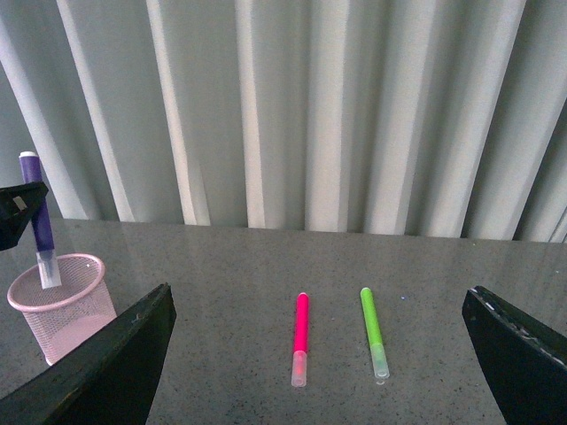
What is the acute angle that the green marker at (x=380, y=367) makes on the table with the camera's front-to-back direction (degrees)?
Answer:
3
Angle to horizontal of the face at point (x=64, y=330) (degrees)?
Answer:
77
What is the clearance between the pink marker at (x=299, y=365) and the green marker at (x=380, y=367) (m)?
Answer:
0.070
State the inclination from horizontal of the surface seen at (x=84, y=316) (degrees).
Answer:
80
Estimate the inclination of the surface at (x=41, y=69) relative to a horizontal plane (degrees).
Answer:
88
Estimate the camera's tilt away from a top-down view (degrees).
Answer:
63
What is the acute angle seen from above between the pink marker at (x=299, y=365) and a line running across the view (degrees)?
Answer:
85
